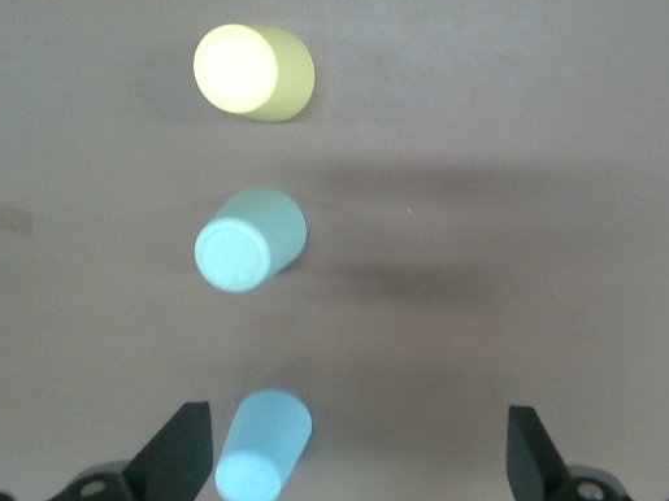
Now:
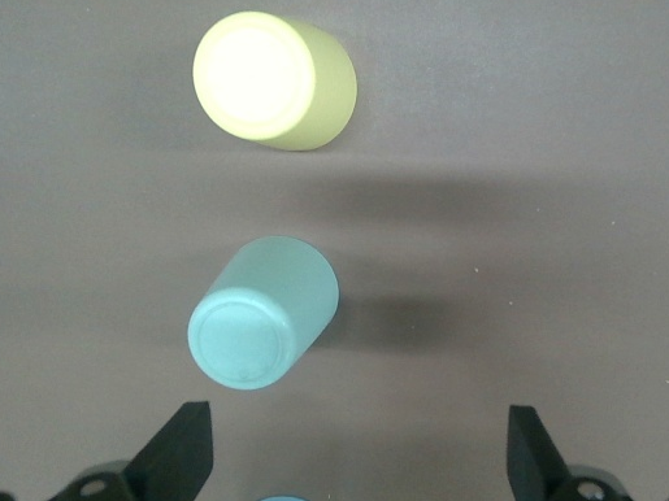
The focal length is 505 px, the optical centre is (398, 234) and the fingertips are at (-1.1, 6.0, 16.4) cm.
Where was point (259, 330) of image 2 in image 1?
[246, 248]
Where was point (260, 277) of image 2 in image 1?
[248, 212]
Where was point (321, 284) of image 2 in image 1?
[293, 223]
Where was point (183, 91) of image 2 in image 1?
[186, 78]
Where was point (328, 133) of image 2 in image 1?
[293, 108]
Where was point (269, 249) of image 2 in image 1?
[254, 196]
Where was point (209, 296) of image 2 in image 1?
[210, 224]
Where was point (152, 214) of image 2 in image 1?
[164, 170]
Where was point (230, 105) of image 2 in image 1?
[219, 89]
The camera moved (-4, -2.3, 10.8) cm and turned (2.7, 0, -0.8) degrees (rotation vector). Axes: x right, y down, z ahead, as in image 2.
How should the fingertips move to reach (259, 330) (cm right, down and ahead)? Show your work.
Same point in image 1: (246, 248)
Lens distortion: small
With the camera's turn undone = (246, 248) rotated by (-2.7, 0, 0.8) degrees = (245, 270)
Parallax in y = 270 - 330 = -60 px
Pixels from centre = 270 - 234 = 36 px
Depth = (focal length * move down - pixels from centre * move ahead) / parallax = (505 * (-2.3) - 36 * 10.8) / (-60) = (-1161.5 - 388.8) / (-60) = -1550.3 / (-60) = 25.8 cm
Right of the camera = (x - centre x) * depth / focal length = (259 - 398) * 25.8 / 505 = -7.1 cm
Down from the camera = (y - centre y) * depth / focal length = (330 - 234) * 25.8 / 505 = 4.9 cm
Offset = (right, down, depth) - fingertips = (-7.1, 4.9, 25.8) - (-1.1, 6.0, 16.4) = (-6.0, -1.1, 9.4) cm
Between the fingers? no
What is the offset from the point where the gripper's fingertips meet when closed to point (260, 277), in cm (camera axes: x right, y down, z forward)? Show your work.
Same point in image 1: (248, 212)
Lens distortion: small
With the camera's turn undone = (248, 212) rotated by (-2.7, 0, 0.8) degrees = (248, 234)
Parallax in y = 234 - 277 = -43 px
Pixels from centre = 234 - 234 = 0 px
Depth = (focal length * move down - pixels from centre * move ahead) / parallax = (505 * (-2.3) - 0 * 10.8) / (-43) = (-1161.5 - 0) / (-43) = -1161.5 / (-43) = 27.0 cm
Right of the camera = (x - centre x) * depth / focal length = (260 - 398) * 27.0 / 505 = -7.4 cm
Down from the camera = (y - centre y) * depth / focal length = (277 - 234) * 27.0 / 505 = 2.3 cm
Offset = (right, down, depth) - fingertips = (-7.4, 2.3, 27.0) - (-1.1, 6.0, 16.4) = (-6.3, -3.7, 10.6) cm
Between the fingers? no
